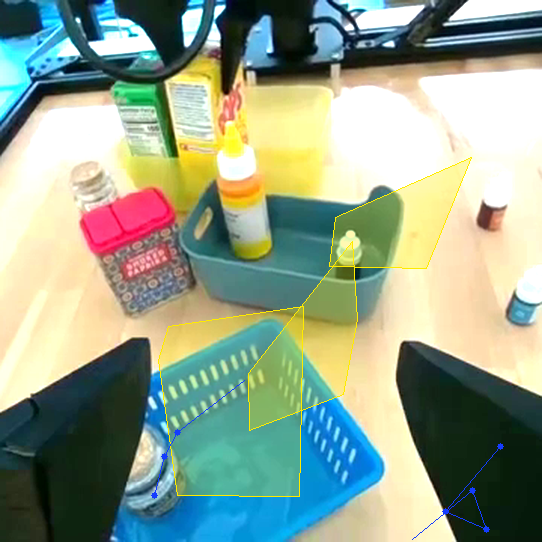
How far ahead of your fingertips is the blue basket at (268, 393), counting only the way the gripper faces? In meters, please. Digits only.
0.18
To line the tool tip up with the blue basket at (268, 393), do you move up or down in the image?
down
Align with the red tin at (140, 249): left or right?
left
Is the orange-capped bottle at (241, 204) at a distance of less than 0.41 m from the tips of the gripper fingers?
Yes.
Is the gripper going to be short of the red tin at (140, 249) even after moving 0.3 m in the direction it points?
No.
